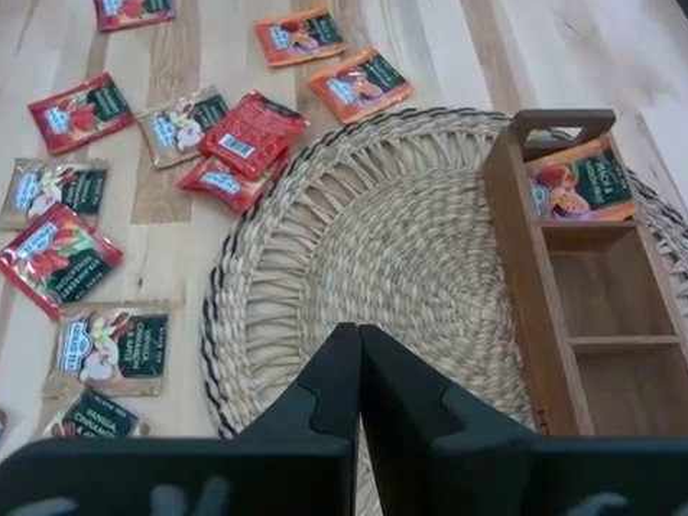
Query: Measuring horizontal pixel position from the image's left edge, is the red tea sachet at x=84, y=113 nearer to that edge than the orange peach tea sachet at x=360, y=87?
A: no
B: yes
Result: B
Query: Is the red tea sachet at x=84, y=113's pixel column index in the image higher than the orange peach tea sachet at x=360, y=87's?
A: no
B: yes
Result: A
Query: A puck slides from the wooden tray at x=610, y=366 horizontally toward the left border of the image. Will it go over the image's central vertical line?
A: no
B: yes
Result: B
